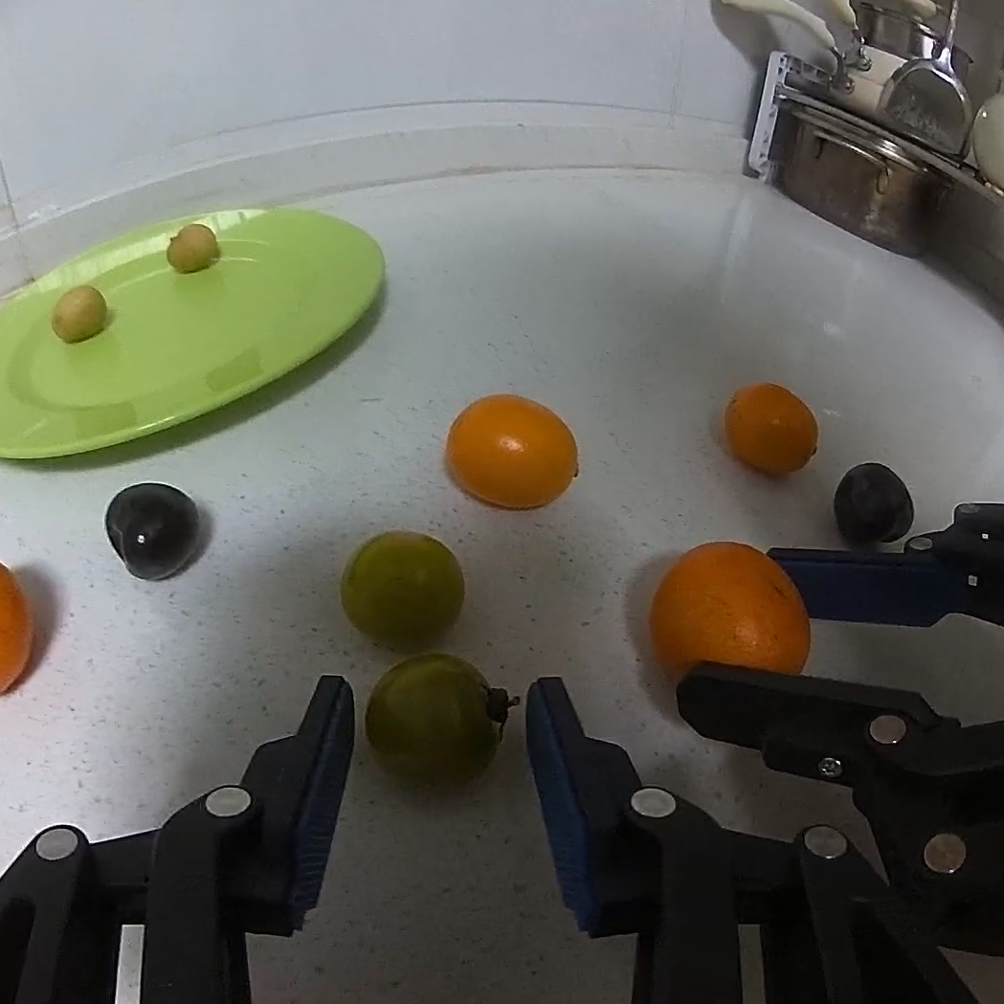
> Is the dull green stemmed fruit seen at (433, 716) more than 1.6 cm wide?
Yep
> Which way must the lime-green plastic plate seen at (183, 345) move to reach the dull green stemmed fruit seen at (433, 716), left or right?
Right
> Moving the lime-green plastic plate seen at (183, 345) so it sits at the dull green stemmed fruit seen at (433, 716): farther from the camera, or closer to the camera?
Closer
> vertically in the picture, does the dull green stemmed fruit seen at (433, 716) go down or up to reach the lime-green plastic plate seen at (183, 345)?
Up
